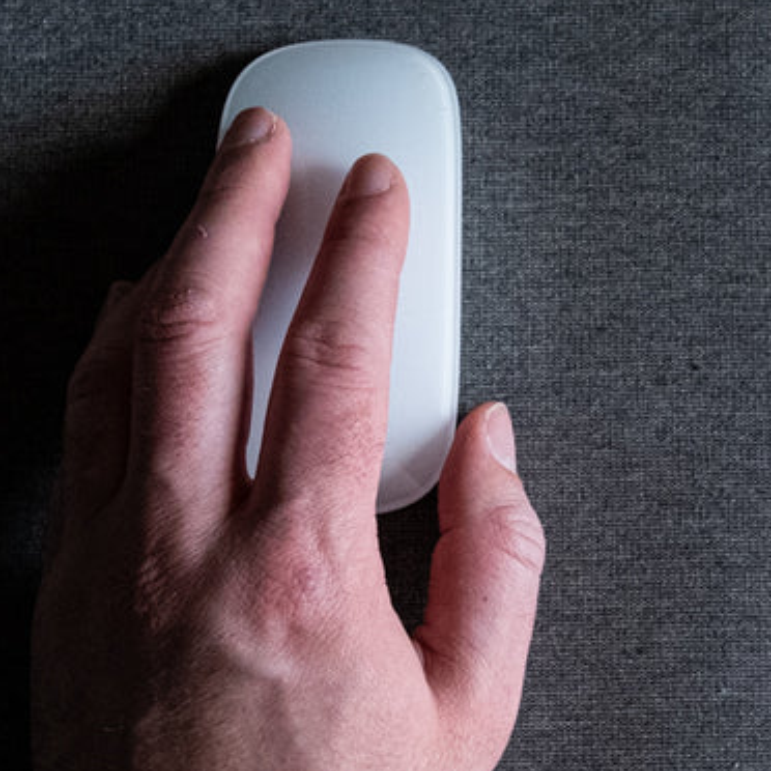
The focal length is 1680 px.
- I'd like the distance from the camera to the point at <307, 376>. Answer in inches.
- 14 inches
- From the camera's point of view, is the dark grey mouse pad near <556, 326> or the point at <210, 668> farther away?
- the dark grey mouse pad near <556, 326>
- Can you tell how far the computer mouse near <427, 287> is from the camera (inches)?
- 15 inches
- What depth does the camera see the point at <216, 488> at (inches)?
- 14 inches
- How far off is the point at <11, 374> from whoever took this picture (inches)?
- 16 inches
